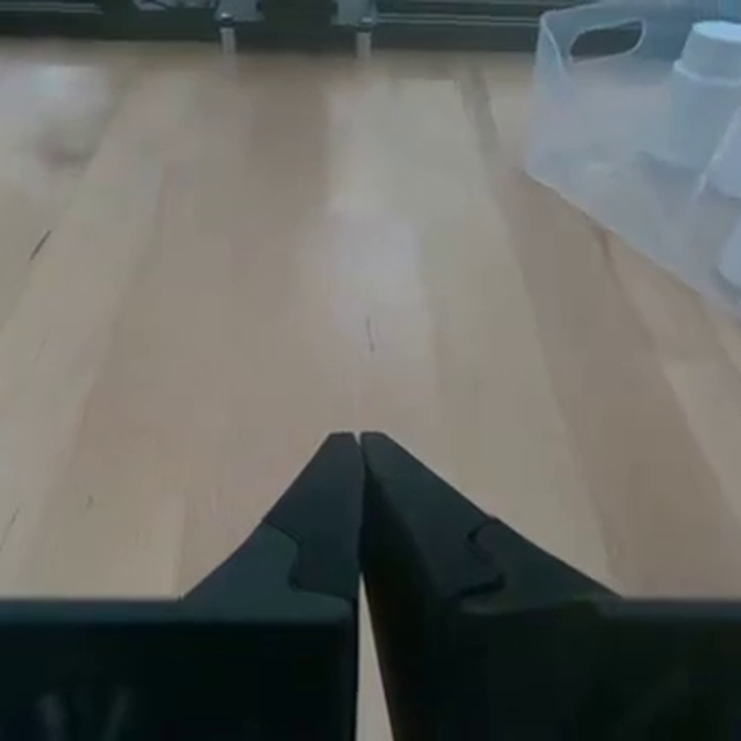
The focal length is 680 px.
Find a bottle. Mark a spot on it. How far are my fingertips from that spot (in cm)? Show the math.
Where the fingertips would meet: at (356, 489), depth ≈ 10.9 cm
Bottle: at (719, 52), depth ≈ 35.3 cm
Ahead = object depth - fingertip depth = 35.3 - 10.9 = 24.4 cm
Right of the fingertips ≈ 21.5 cm
Down from the fingertips ≈ -18.9 cm
Total distance = √(ahead² + right² + down²) = √(24.4² + 21.5² + (-18.9)²) = 37.6 cm
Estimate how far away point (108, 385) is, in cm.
27.2
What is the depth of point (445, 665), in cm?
6.5
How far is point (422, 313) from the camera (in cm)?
30.7
